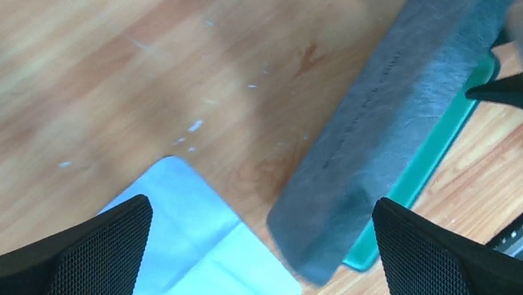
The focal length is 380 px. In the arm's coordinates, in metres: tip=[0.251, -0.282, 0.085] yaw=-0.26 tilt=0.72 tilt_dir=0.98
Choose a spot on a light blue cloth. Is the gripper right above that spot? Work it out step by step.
Light blue cloth: pixel (217, 289)
Going straight down, the gripper lands at: (226, 163)
Error right in the image ≈ -0.005 m
Error up in the image ≈ -0.082 m
Image right, in the arm's axes = (cos(yaw), sin(yaw)) = (cos(-0.26), sin(-0.26)) = (0.966, -0.257)
Image up, in the arm's axes = (-sin(yaw), cos(yaw)) = (0.257, 0.966)
Move = error right × image right + error up × image up = -0.005 × (0.966, -0.257) + (-0.082) × (0.257, 0.966) = (-0.026, -0.078) m
Target = tip + move = (0.251, -0.282) + (-0.026, -0.078) = (0.225, -0.360) m
Length of the move = √((-0.026)² + (-0.078)²) = 0.082 m
Lined up (within 0.02 m)? 0.082 ≥ 0.02, so no
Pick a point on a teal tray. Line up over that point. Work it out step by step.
Teal tray: pixel (406, 191)
Going straight down, the gripper lands at: (226, 163)
Error right in the image ≈ 0.113 m
Error up in the image ≈ -0.021 m
Image right, in the arm's axes = (cos(yaw), sin(yaw)) = (cos(-0.26), sin(-0.26)) = (0.966, -0.257)
Image up, in the arm's axes = (-sin(yaw), cos(yaw)) = (0.257, 0.966)
Move = error right × image right + error up × image up = 0.113 × (0.966, -0.257) + (-0.021) × (0.257, 0.966) = (0.104, -0.049) m
Target = tip + move = (0.251, -0.282) + (0.104, -0.049) = (0.355, -0.331) m
Length of the move = √(0.104² + (-0.049)²) = 0.115 m
Lined up already (within 0.02 m)? 0.115 ≥ 0.02, so no
